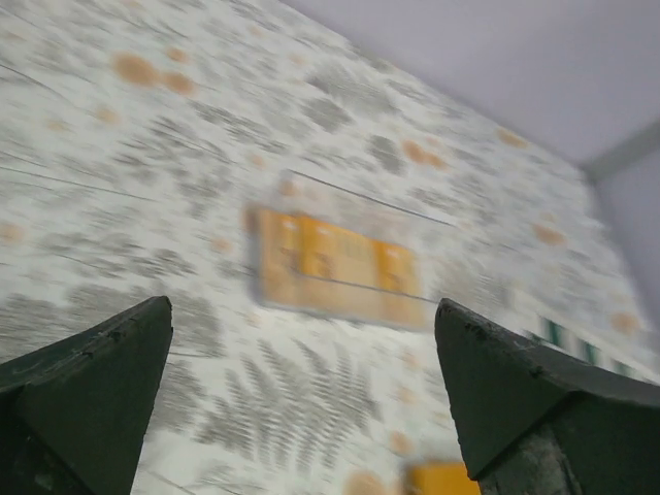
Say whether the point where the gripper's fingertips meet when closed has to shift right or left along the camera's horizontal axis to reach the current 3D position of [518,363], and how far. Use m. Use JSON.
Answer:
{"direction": "right", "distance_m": 0.049}

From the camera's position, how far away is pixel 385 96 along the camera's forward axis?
2.049ft

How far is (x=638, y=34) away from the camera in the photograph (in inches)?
26.82

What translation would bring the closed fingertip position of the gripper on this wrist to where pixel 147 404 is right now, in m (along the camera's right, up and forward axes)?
(-0.043, -0.026, -0.023)

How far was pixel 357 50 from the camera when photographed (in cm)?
64.3

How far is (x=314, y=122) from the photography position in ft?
1.655

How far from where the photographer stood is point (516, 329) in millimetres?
538

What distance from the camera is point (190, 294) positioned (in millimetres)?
320

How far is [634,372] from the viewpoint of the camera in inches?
25.92

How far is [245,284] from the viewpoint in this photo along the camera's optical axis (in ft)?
1.153

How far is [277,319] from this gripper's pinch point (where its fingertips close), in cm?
21.0

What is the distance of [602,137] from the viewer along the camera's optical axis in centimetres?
87.2

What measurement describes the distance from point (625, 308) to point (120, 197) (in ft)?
2.543

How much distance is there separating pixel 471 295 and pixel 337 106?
0.276 meters

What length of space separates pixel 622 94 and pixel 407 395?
700mm

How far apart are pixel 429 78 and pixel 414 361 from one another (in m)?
0.492

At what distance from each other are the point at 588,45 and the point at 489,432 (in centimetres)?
77.1

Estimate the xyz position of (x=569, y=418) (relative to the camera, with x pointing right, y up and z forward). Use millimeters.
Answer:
(39, -28, 74)

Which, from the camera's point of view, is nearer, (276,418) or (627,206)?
(276,418)

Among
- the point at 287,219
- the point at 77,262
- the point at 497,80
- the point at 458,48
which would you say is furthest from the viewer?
the point at 497,80

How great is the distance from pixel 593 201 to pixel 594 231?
0.100 meters

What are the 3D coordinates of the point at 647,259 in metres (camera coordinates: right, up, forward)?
(0.571, -0.022, 0.827)

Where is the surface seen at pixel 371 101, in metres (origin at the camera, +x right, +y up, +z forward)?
(0.054, 0.194, 0.597)

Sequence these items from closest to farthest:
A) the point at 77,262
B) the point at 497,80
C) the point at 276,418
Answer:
the point at 77,262, the point at 276,418, the point at 497,80

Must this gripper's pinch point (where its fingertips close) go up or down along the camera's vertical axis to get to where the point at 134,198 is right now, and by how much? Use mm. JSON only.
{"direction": "up", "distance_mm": 58}

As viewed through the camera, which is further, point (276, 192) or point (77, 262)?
point (276, 192)

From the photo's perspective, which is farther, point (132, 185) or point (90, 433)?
point (132, 185)
